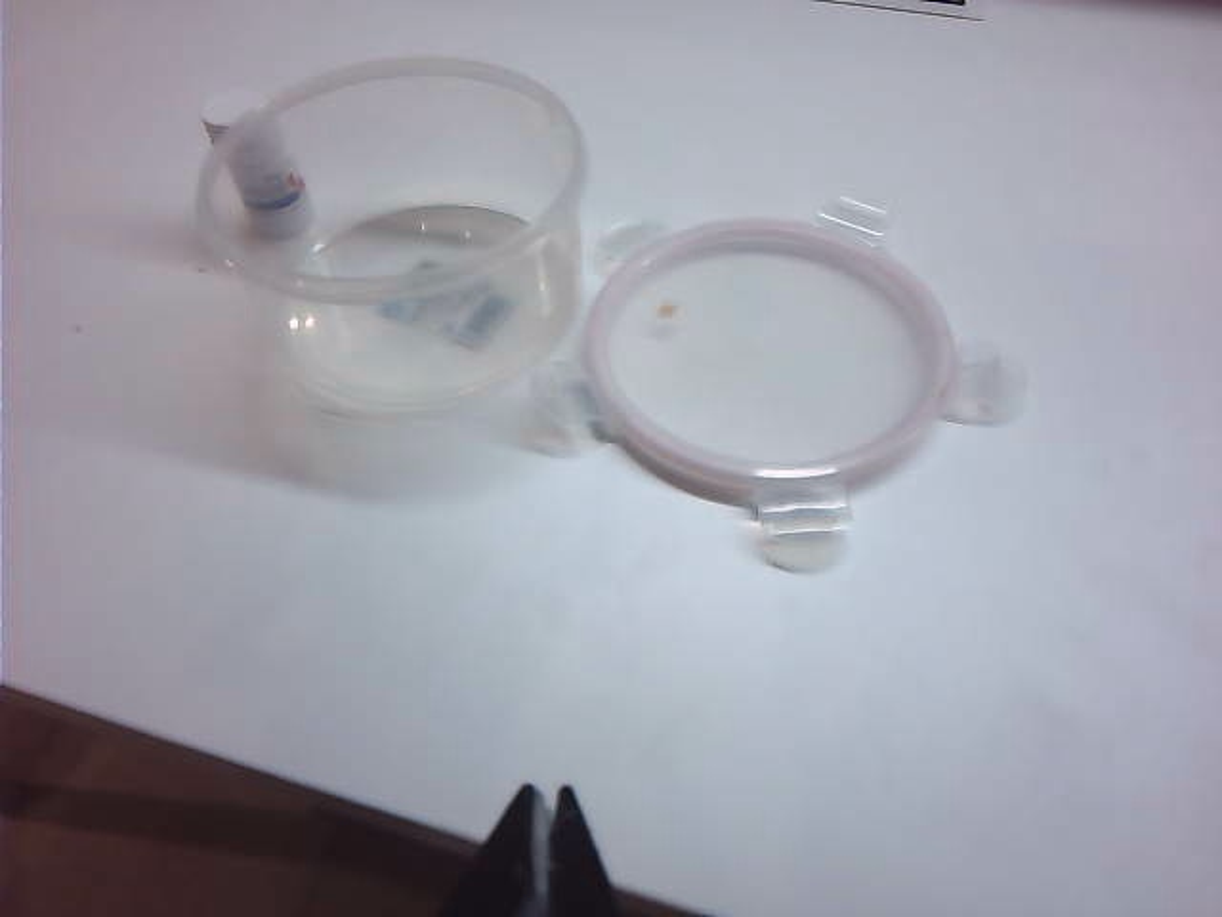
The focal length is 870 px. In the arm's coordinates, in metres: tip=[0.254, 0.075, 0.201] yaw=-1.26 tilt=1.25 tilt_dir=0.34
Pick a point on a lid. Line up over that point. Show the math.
Lid: at (764, 354)
Spot straight below the gripper: below the image
Gap right in the image ≈ 0.053 m
Gap up in the image ≈ 0.246 m
Image right, in the arm's axes = (cos(yaw), sin(yaw)) = (cos(-1.26), sin(-1.26)) = (0.306, -0.952)
Image up, in the arm's axes = (-sin(yaw), cos(yaw)) = (0.952, 0.306)
Move = gap right × image right + gap up × image up = 0.053 × (0.306, -0.952) + 0.246 × (0.952, 0.306) = (0.250, 0.025) m
Target = tip + move = (0.254, 0.075) + (0.250, 0.025) = (0.504, 0.100) m
Distance to move = √(0.250² + 0.025²) = 0.251 m
Lined up before the move (within 0.02 m)? 0.251 ≥ 0.02, so no
